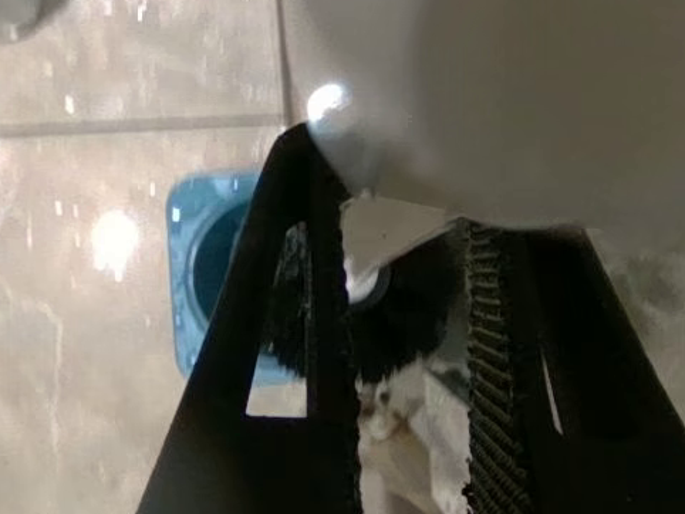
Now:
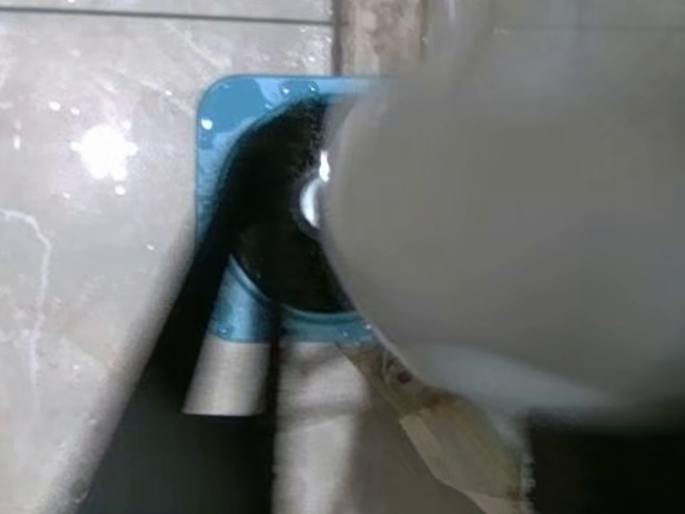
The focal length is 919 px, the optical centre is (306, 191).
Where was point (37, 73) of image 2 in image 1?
[42, 183]
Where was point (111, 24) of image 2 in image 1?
[101, 137]
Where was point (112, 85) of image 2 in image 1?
[105, 188]
